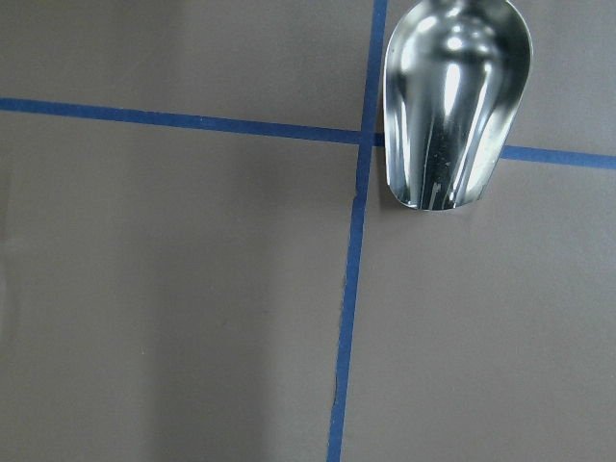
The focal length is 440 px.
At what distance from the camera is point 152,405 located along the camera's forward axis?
0.341 m

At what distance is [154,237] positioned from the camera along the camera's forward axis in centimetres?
34.0

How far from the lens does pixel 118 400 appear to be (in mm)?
341

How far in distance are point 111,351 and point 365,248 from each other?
0.210 m

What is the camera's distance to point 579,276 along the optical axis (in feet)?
1.106

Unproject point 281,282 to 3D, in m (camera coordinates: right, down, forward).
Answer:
(-0.021, 0.040, 0.339)

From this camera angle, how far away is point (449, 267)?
0.338 m

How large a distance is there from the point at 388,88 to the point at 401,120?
0.025 meters

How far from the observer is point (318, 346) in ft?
1.113

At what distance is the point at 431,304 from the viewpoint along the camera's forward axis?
0.338 m

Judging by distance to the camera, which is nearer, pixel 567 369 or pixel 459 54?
pixel 459 54

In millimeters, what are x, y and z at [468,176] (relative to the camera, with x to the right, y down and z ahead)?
(112, -37, 314)

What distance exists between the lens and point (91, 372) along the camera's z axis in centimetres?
34.1

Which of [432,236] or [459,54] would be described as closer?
[459,54]

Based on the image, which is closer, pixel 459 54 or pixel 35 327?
pixel 459 54

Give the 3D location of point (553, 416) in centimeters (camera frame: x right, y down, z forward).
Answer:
(18.6, 14.2, 33.7)

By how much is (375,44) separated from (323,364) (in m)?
0.247

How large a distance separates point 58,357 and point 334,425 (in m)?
0.218

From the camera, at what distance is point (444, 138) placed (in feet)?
1.023

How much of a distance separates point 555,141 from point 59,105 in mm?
380

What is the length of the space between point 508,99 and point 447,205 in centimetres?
8.2
